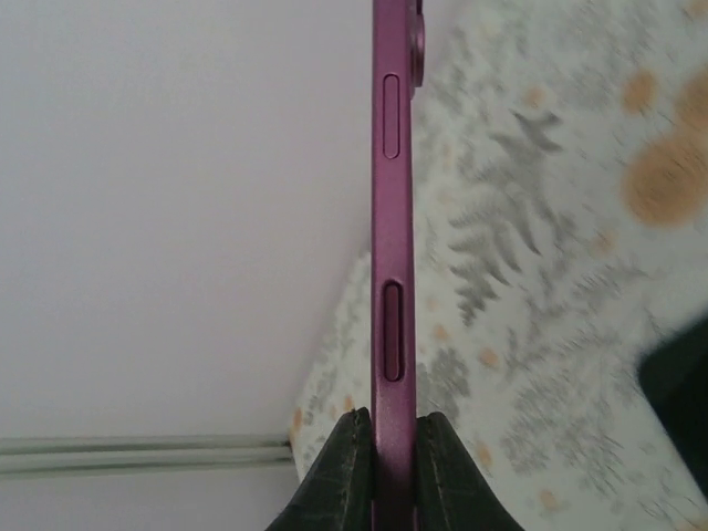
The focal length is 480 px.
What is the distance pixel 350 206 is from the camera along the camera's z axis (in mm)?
498

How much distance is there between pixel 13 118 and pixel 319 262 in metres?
0.286

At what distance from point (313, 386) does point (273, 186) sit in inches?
9.76

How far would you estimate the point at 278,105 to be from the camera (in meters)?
0.422

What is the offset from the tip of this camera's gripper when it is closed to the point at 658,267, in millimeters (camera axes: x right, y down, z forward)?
(139, -33, 126)

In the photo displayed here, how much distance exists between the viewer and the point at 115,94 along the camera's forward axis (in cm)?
38.1

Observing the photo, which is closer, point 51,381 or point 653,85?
point 653,85

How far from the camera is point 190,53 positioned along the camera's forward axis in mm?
380

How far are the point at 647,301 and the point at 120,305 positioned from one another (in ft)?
1.493

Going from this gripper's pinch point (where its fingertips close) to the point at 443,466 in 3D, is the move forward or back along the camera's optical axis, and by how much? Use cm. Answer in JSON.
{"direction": "back", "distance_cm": 2.8}

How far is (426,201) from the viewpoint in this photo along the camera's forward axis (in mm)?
416

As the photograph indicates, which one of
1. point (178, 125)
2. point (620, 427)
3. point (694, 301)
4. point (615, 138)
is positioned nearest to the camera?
point (694, 301)

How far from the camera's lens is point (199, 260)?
0.481 m

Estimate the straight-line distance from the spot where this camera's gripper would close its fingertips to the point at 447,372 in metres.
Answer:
0.270

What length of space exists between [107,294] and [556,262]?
40.8cm

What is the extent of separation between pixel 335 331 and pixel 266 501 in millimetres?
241

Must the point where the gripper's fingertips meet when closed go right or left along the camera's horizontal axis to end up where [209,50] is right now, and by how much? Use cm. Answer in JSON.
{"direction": "left", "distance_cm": 12.1}

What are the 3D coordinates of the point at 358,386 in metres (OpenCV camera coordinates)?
(0.006, 0.120, 0.475)

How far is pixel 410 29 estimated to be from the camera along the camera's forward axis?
0.093 meters

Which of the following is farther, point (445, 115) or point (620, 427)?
point (445, 115)

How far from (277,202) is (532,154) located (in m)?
0.252

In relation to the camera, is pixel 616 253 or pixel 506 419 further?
pixel 506 419

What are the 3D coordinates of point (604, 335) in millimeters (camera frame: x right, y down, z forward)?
(131, 37, 241)

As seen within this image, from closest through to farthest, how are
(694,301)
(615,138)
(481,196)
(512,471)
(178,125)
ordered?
(694,301) < (615,138) < (512,471) < (481,196) < (178,125)

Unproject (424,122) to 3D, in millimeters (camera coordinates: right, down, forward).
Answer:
(66, -133, 441)

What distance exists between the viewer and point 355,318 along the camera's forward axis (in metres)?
0.506

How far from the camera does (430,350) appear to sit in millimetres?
376
